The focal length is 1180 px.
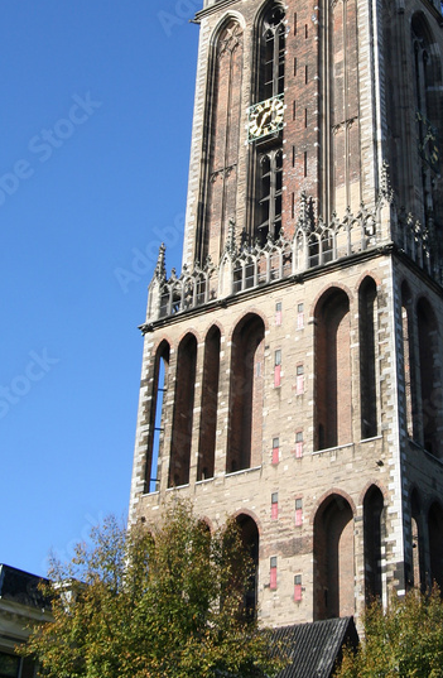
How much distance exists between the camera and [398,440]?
135 ft

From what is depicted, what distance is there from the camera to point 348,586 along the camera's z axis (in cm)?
4112

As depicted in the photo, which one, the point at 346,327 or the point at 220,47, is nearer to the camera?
the point at 346,327

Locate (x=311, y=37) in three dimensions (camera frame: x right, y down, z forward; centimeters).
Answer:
(415, -1402, 5395)

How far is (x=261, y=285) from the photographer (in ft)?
158

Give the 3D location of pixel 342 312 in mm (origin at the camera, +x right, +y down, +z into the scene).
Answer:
(4729, -1031, 46116)

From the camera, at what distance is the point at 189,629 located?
90.3 feet

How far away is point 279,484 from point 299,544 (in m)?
2.66

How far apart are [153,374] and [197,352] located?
2.24m

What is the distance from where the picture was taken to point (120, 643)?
26.8m

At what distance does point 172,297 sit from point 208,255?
280cm

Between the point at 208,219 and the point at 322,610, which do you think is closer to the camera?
the point at 322,610

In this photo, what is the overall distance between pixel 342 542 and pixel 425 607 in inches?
375

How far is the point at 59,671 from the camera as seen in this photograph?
88.6 ft

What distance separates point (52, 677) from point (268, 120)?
3239 cm

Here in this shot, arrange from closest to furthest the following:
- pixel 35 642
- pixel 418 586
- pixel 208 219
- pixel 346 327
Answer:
pixel 35 642 < pixel 418 586 < pixel 346 327 < pixel 208 219

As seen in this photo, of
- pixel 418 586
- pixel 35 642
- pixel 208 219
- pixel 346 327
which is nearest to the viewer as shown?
pixel 35 642

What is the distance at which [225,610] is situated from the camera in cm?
2862

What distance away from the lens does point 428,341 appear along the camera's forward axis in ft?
153

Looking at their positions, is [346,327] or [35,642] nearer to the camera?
[35,642]

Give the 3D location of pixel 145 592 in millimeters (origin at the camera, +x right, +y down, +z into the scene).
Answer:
(-1730, 5835, 28246)

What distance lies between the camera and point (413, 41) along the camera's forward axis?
2236 inches

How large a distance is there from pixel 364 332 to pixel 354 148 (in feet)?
31.7
